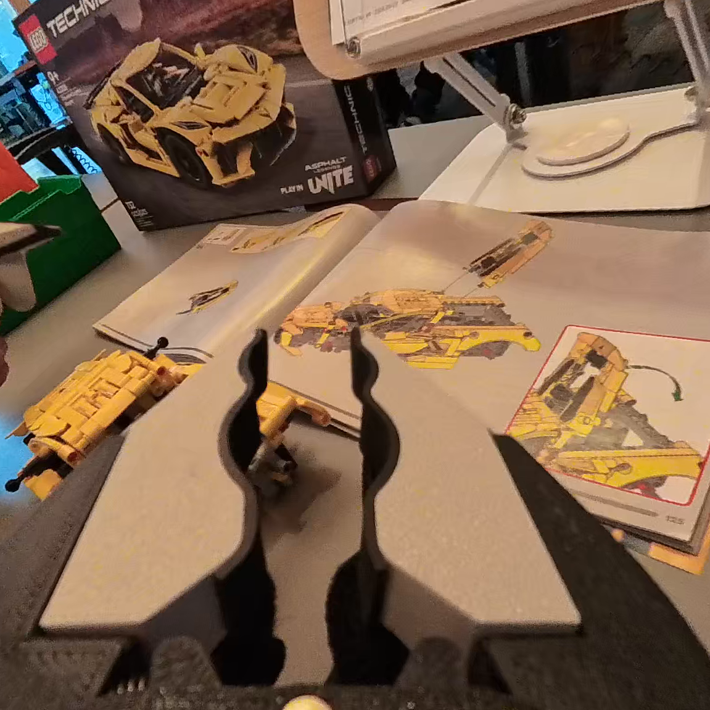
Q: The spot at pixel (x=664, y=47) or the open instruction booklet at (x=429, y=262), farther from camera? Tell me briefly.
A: Farther: the spot at pixel (x=664, y=47)
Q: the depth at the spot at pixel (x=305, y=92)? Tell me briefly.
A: Somewhere near 18 inches.
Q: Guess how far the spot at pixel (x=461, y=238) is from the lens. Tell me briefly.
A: 14 inches from the camera.
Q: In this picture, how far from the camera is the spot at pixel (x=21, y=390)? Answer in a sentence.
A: The camera is 19 inches from the spot at pixel (x=21, y=390).
